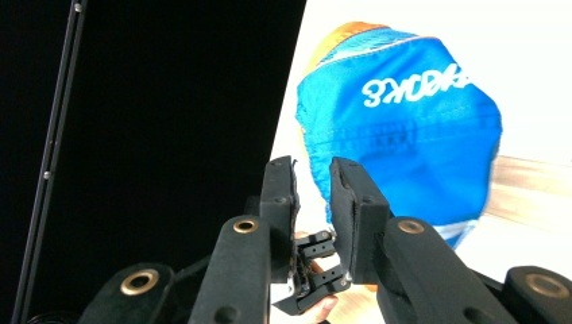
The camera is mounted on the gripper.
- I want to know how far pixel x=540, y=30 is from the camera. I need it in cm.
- It's roughly 28.2 cm from the lens.
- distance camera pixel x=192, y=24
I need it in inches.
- 43.0 in.
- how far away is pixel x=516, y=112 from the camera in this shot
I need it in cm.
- The camera is 28.8 cm from pixel x=516, y=112.
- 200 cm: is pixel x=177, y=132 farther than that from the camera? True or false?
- False
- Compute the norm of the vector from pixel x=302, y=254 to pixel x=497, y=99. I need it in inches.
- It's about 10.2 in.
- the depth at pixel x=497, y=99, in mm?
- Close to 304 mm.
